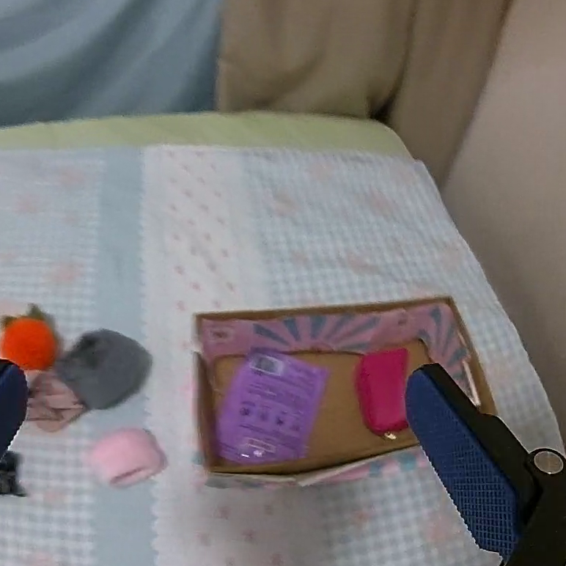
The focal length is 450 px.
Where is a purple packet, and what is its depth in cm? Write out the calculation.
Position in the image: (277, 402)
Edge pixels: (223, 398), (313, 424)
Apparent size = √((313 − 223)² + (424 − 398)²) = 94 px
True size ≈ 11.0 cm
Depth = focal length × true size / apparent size = 450 × 11.0 / 94 = 52.7 cm
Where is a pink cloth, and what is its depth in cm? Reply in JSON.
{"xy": [52, 408], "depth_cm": 46.6}
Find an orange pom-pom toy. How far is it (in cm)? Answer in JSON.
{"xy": [27, 340], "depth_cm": 49.0}
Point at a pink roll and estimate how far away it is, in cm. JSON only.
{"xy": [126, 454], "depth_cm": 47.3}
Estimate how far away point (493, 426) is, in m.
0.080
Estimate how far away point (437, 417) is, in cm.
9.5
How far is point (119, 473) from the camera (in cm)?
45.7
